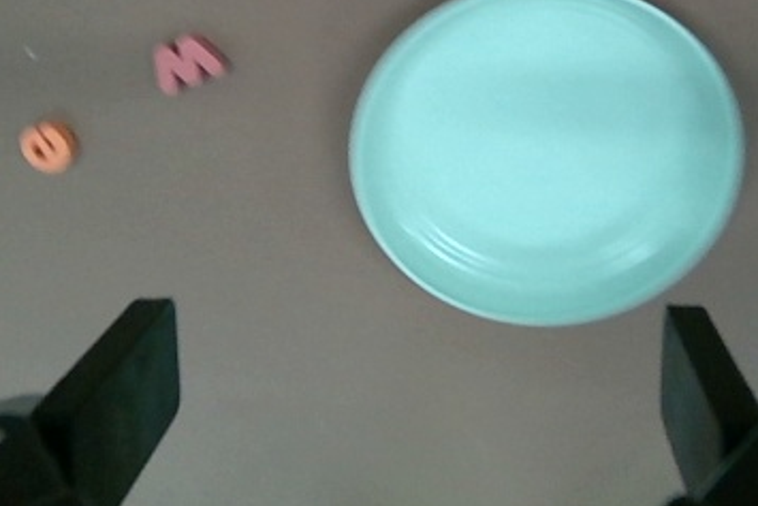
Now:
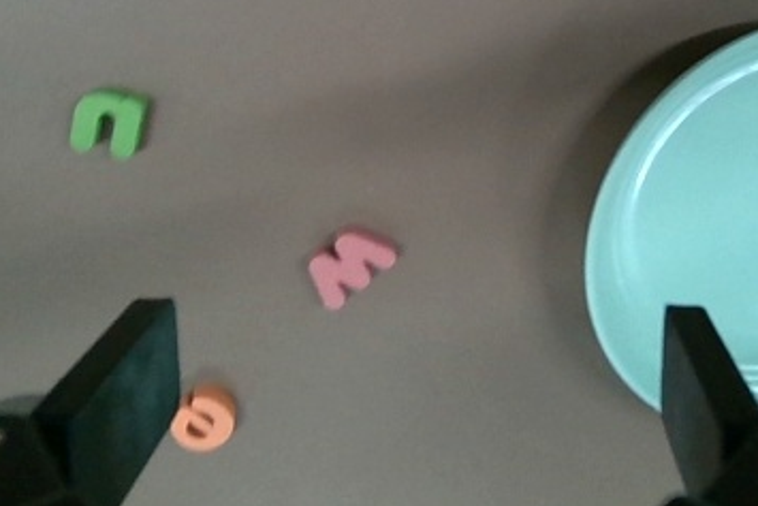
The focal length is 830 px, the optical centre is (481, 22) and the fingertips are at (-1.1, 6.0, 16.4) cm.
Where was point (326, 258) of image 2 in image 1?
[169, 51]
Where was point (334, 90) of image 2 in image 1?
out of view
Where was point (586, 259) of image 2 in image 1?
[353, 108]
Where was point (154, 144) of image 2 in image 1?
out of view
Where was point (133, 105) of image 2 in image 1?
out of view
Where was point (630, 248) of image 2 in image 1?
[398, 117]
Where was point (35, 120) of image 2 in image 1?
out of view
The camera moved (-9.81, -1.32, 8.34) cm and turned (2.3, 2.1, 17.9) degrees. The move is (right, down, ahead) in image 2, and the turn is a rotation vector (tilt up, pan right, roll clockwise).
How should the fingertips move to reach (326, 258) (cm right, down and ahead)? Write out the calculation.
Same point in image 1: (169, 51)
Lens distortion: small
With the camera's turn undone = (169, 51) rotated by (-2.3, -2.1, -17.9) degrees = (163, 186)
Shift in x = 163 - 326 = -163 px
Pixels from centre = 163 - 481 = -318 px
Depth = (focal length * move right - pixels from centre * move ahead) / shift = (830 * (-9.81) - (-318) * 8.34) / (-163) = (-8142.3 - (-2652.12)) / (-163) = -5490.18 / (-163) = 33.7 cm
Right of the camera = (x - centre x) * depth / focal length = (326 - 481) * 33.7 / 830 = -6.3 cm
Down from the camera = (y - centre y) * depth / focal length = (258 - 22) * 33.7 / 830 = 9.6 cm
From the fingertips = (right, down, depth) - fingertips = (-6.3, 9.6, 33.7) - (-1.1, 6.0, 16.4) = (-5.2, 3.6, 17.3) cm
Between the fingers? no
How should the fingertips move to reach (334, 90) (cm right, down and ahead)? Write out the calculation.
Same point in image 1: out of view, so can't triangulate
Depth: about 32.1 cm
Right of the camera = (x - centre x) * depth / focal length = (334 - 481) * 32.1 / 830 = -5.7 cm
Down from the camera = (y - centre y) * depth / focal length = (90 - 22) * 32.1 / 830 = 2.6 cm
From the fingertips = (right, down, depth) - fingertips = (-5.7, 2.6, 32.1) - (-1.1, 6.0, 16.4) = (-4.6, -3.4, 15.7) cm
Between the fingers? no
